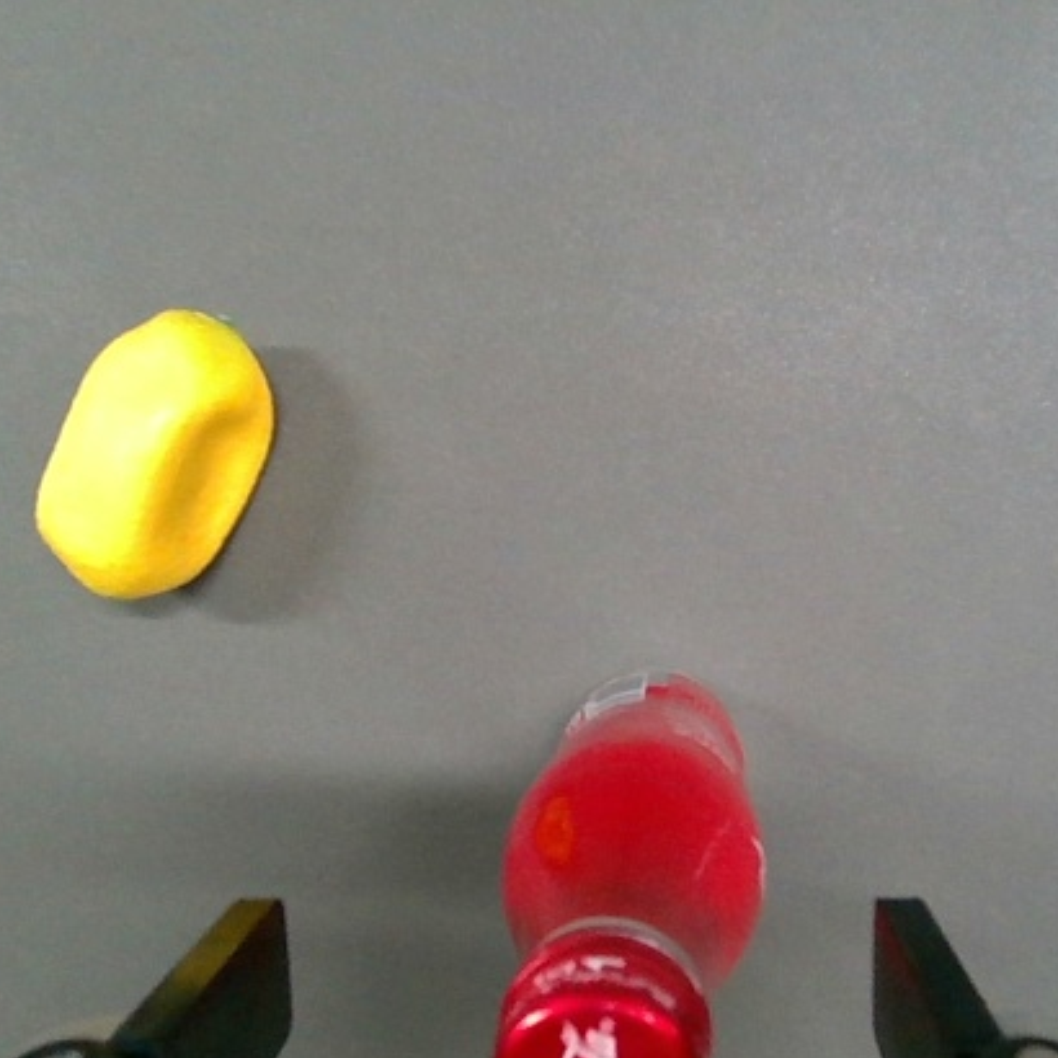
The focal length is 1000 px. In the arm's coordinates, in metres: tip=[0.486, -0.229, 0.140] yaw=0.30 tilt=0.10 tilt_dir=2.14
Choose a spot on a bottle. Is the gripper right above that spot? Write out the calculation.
Bottle: at (633, 847)
Where the gripper would land: (568, 918)
Offset right in the picture: about 0.011 m
Offset up in the picture: about 0.011 m
Picture right, in the arm's axes = (cos(yaw), sin(yaw)) = (cos(0.30), sin(0.30)) = (0.955, 0.296)
Picture up, in the arm's axes = (-sin(yaw), cos(yaw)) = (-0.296, 0.955)
Move = offset right * picture right + offset up * picture up = 0.011 * (0.955, 0.296) + 0.011 * (-0.296, 0.955) = (0.007, 0.014) m
New position = tip + move = (0.486, -0.229) + (0.007, 0.014) = (0.493, -0.215) m
Length of the move = sqrt(0.007^2 + 0.014^2) = 0.016 m
Lined up (within 0.02 m)? 0.016 < 0.02, so yes
